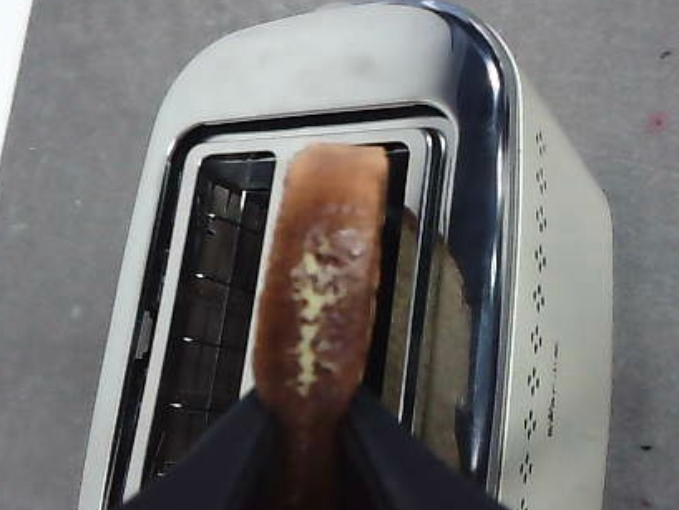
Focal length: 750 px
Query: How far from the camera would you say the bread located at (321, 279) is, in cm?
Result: 11.0
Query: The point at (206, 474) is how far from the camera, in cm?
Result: 9.3
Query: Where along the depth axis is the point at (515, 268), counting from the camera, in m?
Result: 0.231
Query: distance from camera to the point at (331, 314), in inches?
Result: 4.3
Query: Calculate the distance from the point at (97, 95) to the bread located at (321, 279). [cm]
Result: 55.0
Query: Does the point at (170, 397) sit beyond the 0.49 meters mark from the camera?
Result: no
